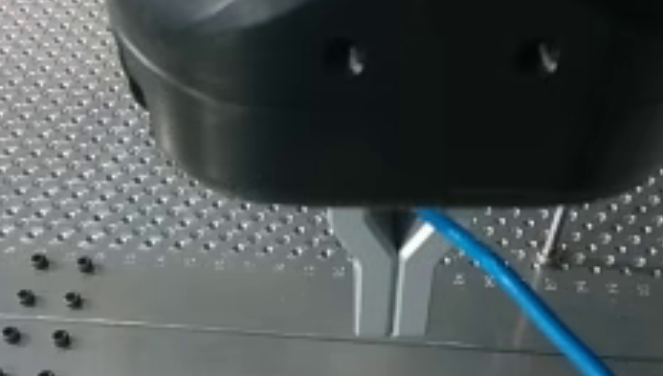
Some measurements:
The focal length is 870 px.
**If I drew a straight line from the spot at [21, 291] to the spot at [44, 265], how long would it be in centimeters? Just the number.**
2.5

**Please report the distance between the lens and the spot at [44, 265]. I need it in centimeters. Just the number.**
57.2

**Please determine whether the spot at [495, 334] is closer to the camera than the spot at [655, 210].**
yes

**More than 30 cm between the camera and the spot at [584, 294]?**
yes

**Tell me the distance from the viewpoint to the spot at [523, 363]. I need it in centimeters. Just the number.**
52.6

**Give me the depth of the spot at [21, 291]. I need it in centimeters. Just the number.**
55.3

